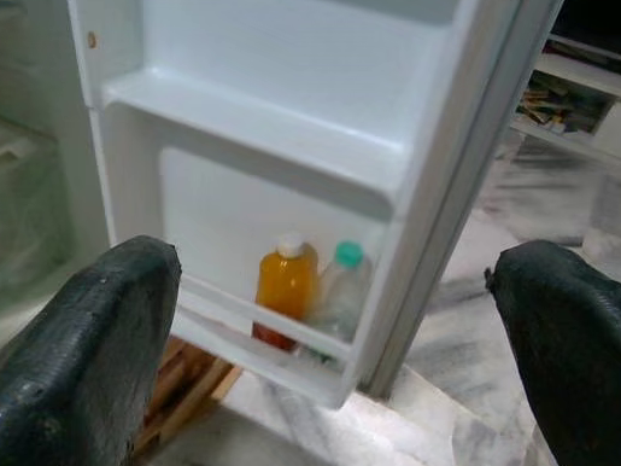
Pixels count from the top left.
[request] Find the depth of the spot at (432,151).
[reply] 39.1 cm
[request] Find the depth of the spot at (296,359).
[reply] 58.6 cm
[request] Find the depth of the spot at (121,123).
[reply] 52.2 cm
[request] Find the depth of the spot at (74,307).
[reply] 6.7 cm
